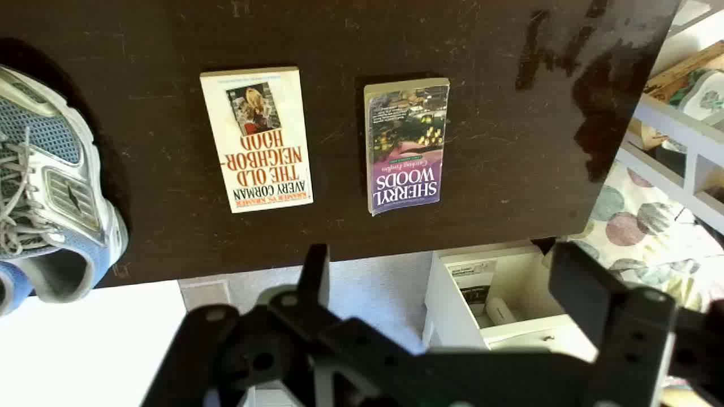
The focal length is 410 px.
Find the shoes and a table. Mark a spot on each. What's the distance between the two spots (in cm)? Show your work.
Shoes: pixel (65, 189), depth ≈ 44.4 cm
Table: pixel (509, 170), depth ≈ 61.9 cm
Offset across the image ≈ 53.6 cm
Depth offset = 61.9 − 44.4 = 17.5 cm
Distance = √(offset across the image² + depth offset²) = √(53.6² + 17.5²) = 56.4 cm
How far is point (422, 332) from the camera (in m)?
1.84
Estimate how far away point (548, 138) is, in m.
0.60
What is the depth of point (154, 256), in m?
0.57
